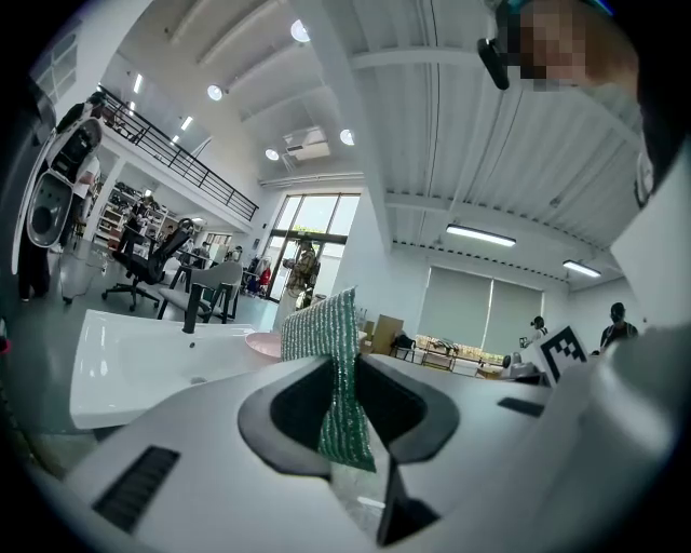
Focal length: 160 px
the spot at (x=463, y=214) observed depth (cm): 199.6
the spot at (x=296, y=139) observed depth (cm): 401.5
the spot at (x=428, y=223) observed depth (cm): 283.0
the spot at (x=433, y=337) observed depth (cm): 345.1
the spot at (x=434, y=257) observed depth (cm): 376.3
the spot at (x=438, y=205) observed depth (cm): 209.6
